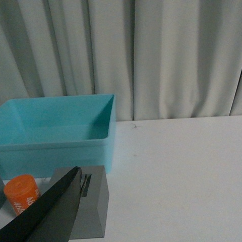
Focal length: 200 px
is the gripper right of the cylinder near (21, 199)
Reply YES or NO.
YES
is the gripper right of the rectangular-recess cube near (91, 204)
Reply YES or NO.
YES
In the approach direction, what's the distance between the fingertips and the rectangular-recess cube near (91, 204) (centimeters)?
12.1 centimeters
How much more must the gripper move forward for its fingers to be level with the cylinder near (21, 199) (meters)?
0.142 meters
